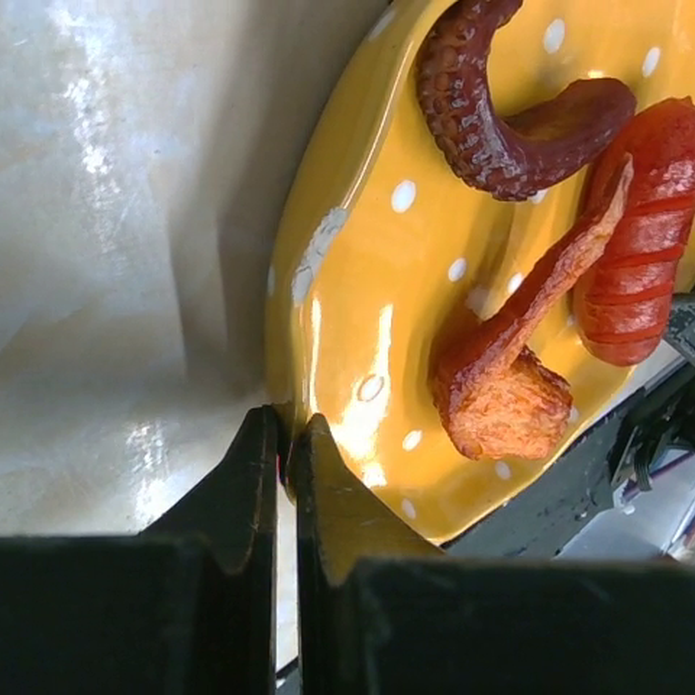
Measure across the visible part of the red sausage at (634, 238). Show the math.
Actual size ≈ 8.2 cm
Edges: (606, 361), (666, 100)
Apparent size = √((666 - 606)² + (361 - 100)²) = 268 px
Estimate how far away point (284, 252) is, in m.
0.118
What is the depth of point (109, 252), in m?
0.109
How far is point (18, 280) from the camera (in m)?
0.101
